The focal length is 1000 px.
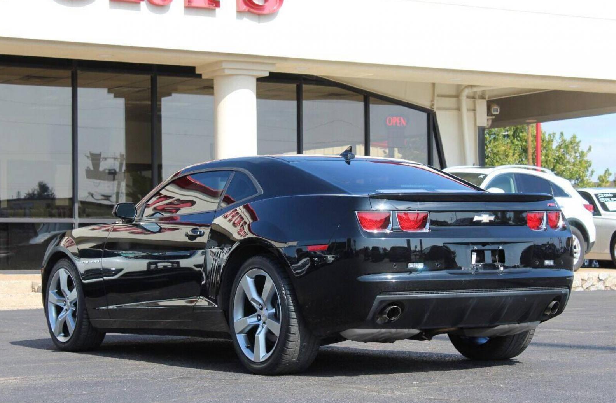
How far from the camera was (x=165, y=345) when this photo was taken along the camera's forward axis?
825cm

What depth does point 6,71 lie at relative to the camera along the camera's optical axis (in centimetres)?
1801

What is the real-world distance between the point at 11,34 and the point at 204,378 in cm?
1066

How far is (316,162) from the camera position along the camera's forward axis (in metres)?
6.78

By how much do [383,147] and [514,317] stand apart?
16.4m

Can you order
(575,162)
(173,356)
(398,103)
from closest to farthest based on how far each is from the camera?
1. (173,356)
2. (398,103)
3. (575,162)

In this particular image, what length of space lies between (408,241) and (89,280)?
9.66 feet

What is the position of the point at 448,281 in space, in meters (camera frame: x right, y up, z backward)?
(0.82, -0.47, -5.82)

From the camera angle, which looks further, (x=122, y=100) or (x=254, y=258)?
(x=122, y=100)

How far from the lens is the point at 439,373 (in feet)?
20.5

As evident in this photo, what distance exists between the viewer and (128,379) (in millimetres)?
6084

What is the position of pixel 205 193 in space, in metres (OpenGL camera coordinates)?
(-0.71, 0.06, -6.97)

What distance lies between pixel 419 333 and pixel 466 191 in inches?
38.6

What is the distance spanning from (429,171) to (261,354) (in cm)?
199

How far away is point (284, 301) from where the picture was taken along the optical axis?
5919 mm

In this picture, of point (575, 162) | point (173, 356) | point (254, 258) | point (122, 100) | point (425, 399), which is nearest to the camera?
point (425, 399)

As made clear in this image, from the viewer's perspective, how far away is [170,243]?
22.6 ft

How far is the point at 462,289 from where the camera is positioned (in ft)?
19.3

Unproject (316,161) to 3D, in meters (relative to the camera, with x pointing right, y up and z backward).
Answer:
(0.06, 0.27, -6.82)

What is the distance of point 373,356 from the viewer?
7.38m

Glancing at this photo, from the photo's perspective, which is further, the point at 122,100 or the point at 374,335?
the point at 122,100

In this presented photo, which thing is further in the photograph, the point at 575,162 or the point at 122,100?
the point at 575,162

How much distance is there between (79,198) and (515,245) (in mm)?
13608
